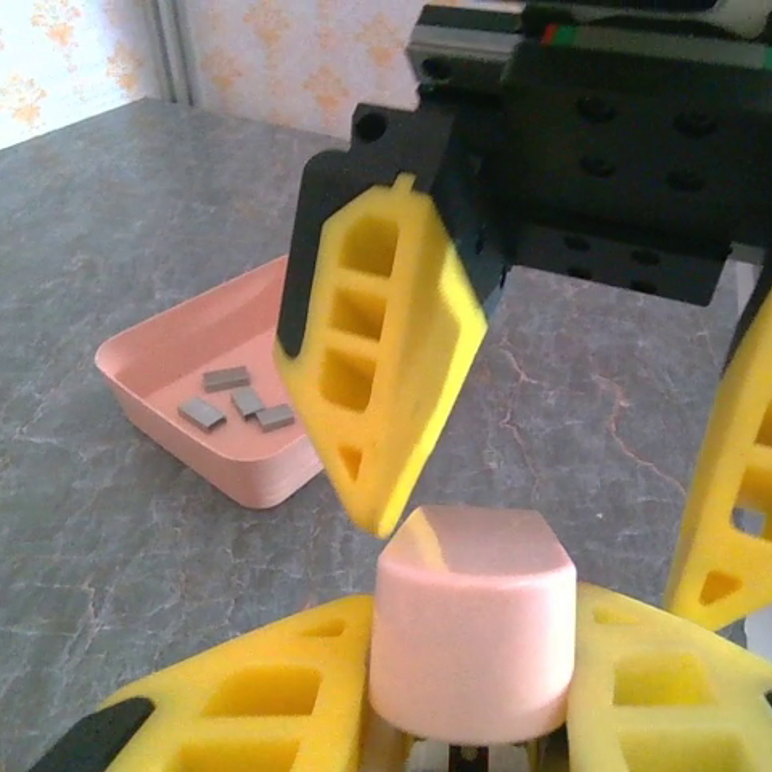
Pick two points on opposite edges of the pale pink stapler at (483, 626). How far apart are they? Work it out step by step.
Real size ≈ 2.1 cm
Endpoints: (374, 619), (574, 632)
Apparent size = √((574 - 374)² + (632 - 619)²) = 200 px
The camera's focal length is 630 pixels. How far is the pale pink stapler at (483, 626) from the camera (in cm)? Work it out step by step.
Depth = focal length · real size / apparent size = 630 · 2.1 / 200 = 6.6 cm
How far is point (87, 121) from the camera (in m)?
0.688
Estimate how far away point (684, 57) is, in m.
0.102
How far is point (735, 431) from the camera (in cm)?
9.5
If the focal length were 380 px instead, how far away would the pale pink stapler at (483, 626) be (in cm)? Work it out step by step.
Depth = focal length · real size / apparent size = 380 · 2.1 / 200 = 4.0 cm
